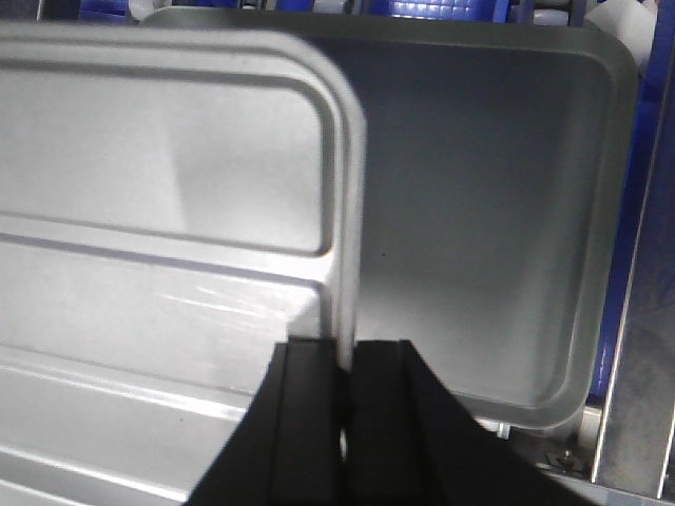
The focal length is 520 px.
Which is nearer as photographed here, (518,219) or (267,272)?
(267,272)

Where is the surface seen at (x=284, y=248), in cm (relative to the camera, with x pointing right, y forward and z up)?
(-1.2, 12.4, -0.3)

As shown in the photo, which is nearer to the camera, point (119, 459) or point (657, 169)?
point (119, 459)

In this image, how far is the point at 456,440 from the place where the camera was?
74mm

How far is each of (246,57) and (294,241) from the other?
4.2 centimetres

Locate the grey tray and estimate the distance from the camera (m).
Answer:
(496, 210), 0.315 m

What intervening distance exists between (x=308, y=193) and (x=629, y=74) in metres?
0.26

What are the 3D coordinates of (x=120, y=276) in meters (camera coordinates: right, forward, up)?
(-0.059, 0.142, -0.012)

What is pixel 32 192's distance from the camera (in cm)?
14.2

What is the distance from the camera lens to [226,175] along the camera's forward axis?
124mm

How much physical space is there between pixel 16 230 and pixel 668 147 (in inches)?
12.11

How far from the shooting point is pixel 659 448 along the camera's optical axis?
26.7 cm

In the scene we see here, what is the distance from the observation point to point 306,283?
12.2 centimetres

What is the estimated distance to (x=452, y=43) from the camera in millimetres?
328

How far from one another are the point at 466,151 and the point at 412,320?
10.9 cm

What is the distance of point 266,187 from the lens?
0.12 meters

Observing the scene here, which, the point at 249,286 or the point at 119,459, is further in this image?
the point at 119,459

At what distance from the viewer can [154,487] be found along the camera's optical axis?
0.547 ft
